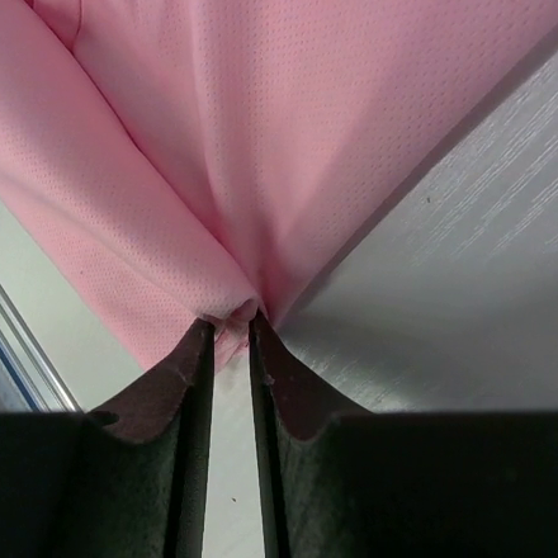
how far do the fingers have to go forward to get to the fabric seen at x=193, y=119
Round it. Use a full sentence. Moving straight along its axis, the tool tip reaches the level of the fabric seen at x=193, y=119 after 4 cm.
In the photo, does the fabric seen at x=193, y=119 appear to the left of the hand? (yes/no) Yes
